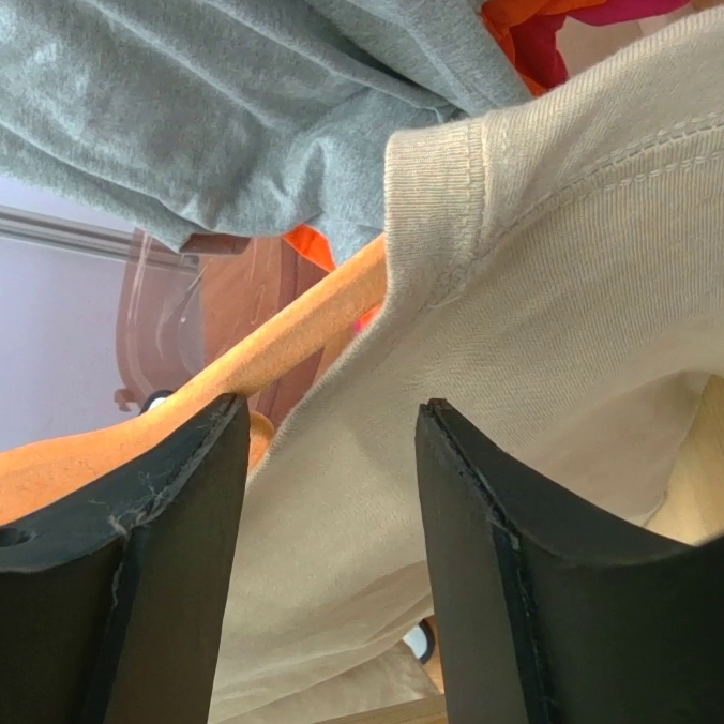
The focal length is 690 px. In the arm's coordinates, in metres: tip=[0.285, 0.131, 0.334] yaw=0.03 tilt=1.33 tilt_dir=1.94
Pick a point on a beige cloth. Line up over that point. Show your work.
Beige cloth: at (691, 222)
Spot straight below the gripper: (348, 417)
Error right in the image: about 0.057 m
Error up in the image: about 0.037 m
Image right, in the arm's axes = (cos(yaw), sin(yaw)) = (cos(0.03), sin(0.03)) = (1.000, 0.030)
Image up, in the arm's axes = (-sin(yaw), cos(yaw)) = (-0.030, 1.000)
Move = error right * image right + error up * image up = 0.057 * (1.000, 0.030) + 0.037 * (-0.030, 1.000) = (0.056, 0.039) m
New position = tip + move = (0.285, 0.131) + (0.056, 0.039) = (0.341, 0.170) m
Length of the move = sqrt(0.056^2 + 0.039^2) = 0.068 m
Already lined up (within 0.02 m)? 0.068 >= 0.02, so no
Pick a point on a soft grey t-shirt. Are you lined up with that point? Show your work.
Soft grey t-shirt: at (181, 85)
Spot straight below the gripper: (348, 417)
Error right in the image: about -0.207 m
Error up in the image: about 0.224 m
Image right, in the arm's axes = (cos(yaw), sin(yaw)) = (cos(0.03), sin(0.03)) = (1.000, 0.030)
Image up, in the arm's axes = (-sin(yaw), cos(yaw)) = (-0.030, 1.000)
Move = error right * image right + error up * image up = -0.207 * (1.000, 0.030) + 0.224 * (-0.030, 1.000) = (-0.214, 0.218) m
New position = tip + move = (0.285, 0.131) + (-0.214, 0.218) = (0.071, 0.349) m
Length of the move = sqrt((-0.214)^2 + 0.218^2) = 0.305 m
Lined up (within 0.02 m)? 0.305 >= 0.02, so no
